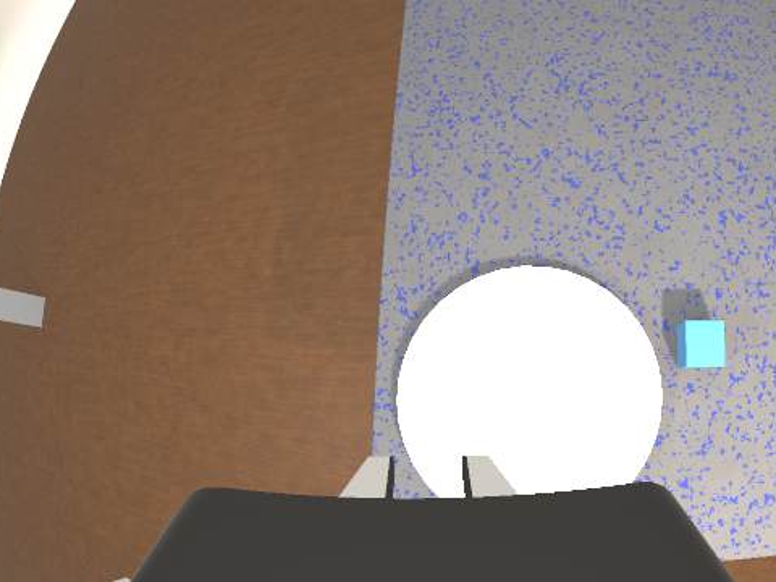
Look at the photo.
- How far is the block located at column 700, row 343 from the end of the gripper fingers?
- 32.1 cm
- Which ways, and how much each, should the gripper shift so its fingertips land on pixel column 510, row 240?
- 8.7 cm right, 3.6 cm up, 34.2 cm forward
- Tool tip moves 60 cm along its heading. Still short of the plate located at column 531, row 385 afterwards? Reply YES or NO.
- NO
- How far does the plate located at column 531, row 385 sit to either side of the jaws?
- 10.1 cm right
